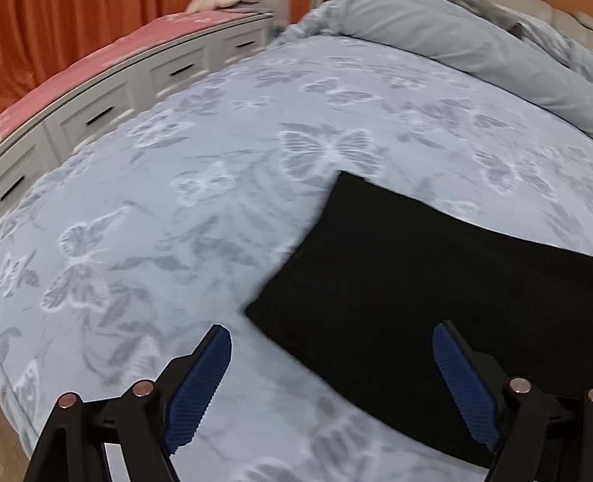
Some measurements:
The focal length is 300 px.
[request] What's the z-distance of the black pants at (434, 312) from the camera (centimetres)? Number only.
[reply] 20.7
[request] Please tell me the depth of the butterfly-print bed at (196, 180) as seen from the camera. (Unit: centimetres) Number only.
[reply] 33.0
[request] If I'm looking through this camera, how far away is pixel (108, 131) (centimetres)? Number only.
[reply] 109.3
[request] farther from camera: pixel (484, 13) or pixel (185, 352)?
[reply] pixel (484, 13)
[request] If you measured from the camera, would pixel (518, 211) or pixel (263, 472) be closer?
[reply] pixel (263, 472)
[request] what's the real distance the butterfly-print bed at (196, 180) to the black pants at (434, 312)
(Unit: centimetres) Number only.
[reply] 28.2
